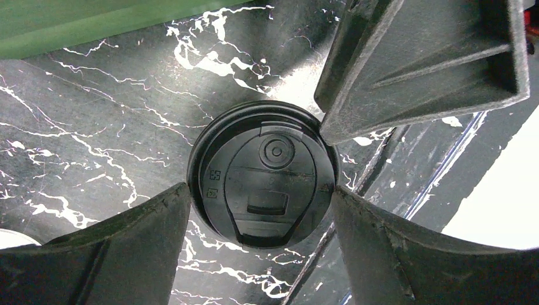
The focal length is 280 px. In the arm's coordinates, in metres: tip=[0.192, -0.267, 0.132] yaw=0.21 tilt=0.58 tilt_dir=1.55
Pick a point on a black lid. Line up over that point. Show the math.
Black lid: pixel (262, 171)
Spot straight below the gripper: (260, 187)
Error right in the image ≈ 0.001 m
Error up in the image ≈ 0.012 m
Image right, in the arm's axes = (cos(yaw), sin(yaw)) = (cos(0.21), sin(0.21)) = (0.978, 0.208)
Image up, in the arm's axes = (-sin(yaw), cos(yaw)) = (-0.208, 0.978)
Move = error right × image right + error up × image up = 0.001 × (0.978, 0.208) + 0.012 × (-0.208, 0.978) = (-0.002, 0.012) m
Target = tip + move = (0.192, -0.267) + (-0.002, 0.012) = (0.190, -0.255) m
Length of the move = √((-0.002)² + 0.012²) = 0.012 m
Already lined up (within 0.02 m)? 0.012 < 0.02, so yes
